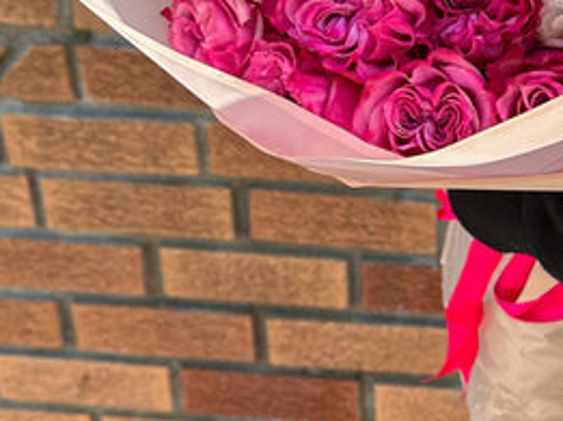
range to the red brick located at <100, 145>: 1.95 m.
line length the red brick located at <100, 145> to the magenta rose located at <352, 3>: 0.81 m.
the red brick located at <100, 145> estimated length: 0.18 m.
